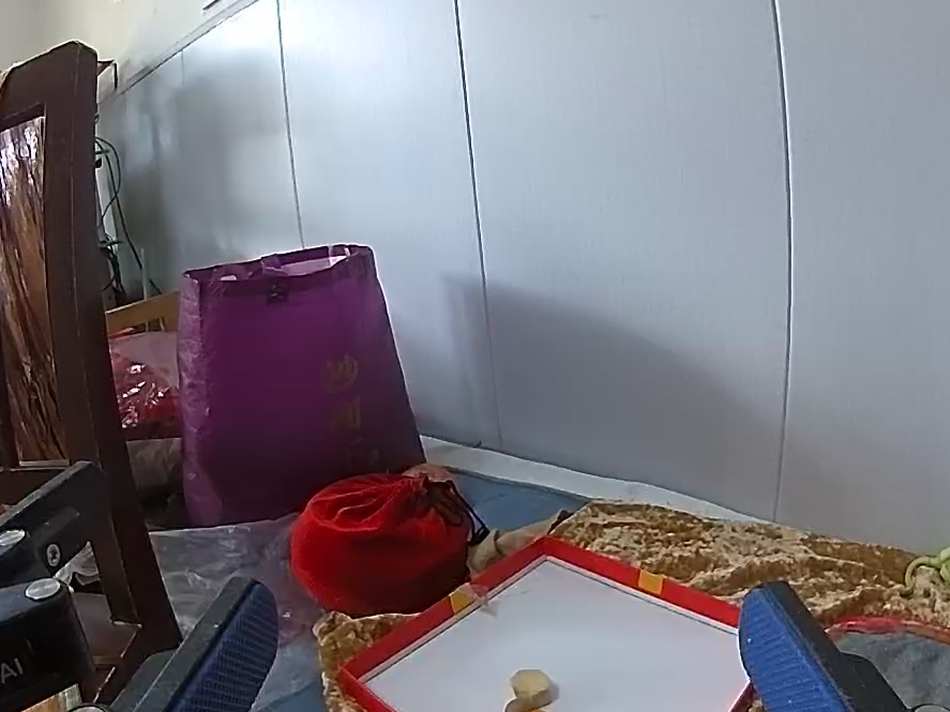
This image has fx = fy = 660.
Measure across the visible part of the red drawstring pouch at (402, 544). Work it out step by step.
Actual span ≈ 17.4 cm
Opposite edges: (290, 544), (468, 544)
Span in pixels = 468 - 290 = 178 px
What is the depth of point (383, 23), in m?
0.795
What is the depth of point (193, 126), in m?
1.187
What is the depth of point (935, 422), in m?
0.540
